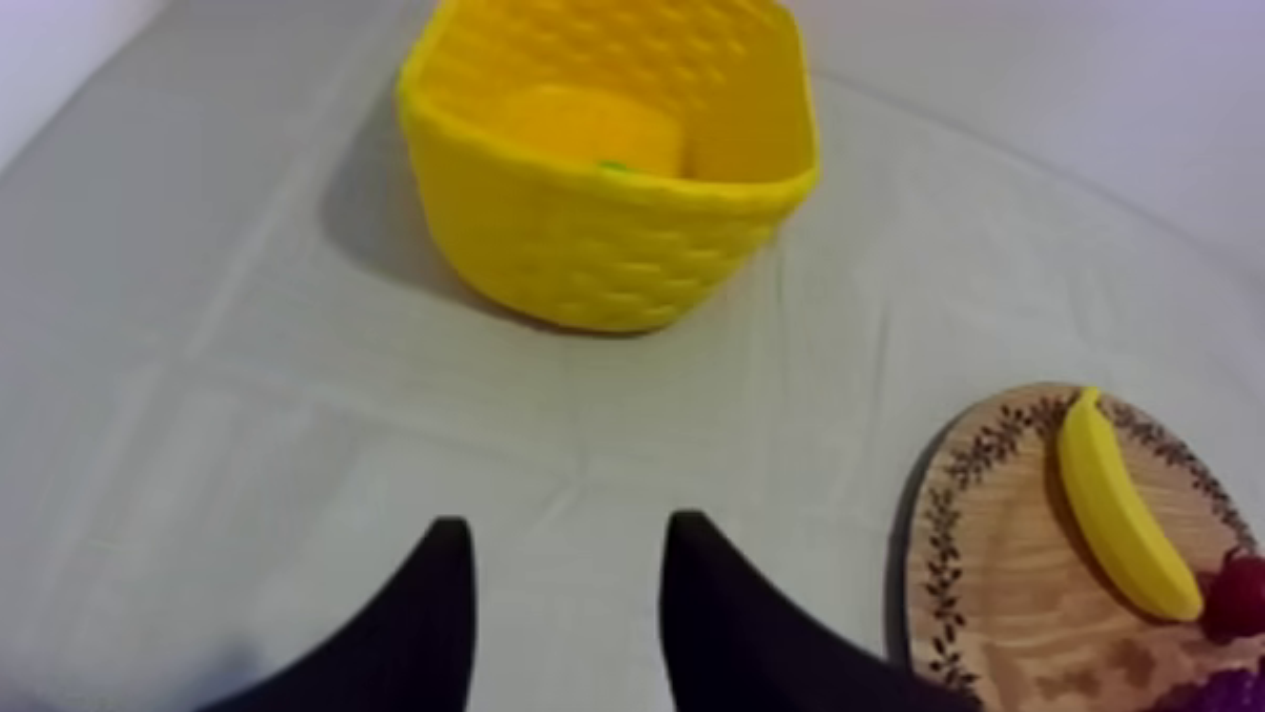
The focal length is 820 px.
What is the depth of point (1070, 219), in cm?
57.0
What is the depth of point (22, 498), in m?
0.320
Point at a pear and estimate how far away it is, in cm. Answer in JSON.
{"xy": [599, 131], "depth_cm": 49.9}
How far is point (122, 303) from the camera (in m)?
0.388
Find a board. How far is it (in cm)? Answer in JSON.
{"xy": [999, 570], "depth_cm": 36.8}
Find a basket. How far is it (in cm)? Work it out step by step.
Location: (610, 229)
Opposite edges: (410, 166), (818, 166)
Apparent size = 818 − 410 = 408 px
Physical size ≈ 18.4 cm
Distance = focal length × physical size ÷ apparent size = 820 × 18.4 ÷ 408 = 37.0 cm
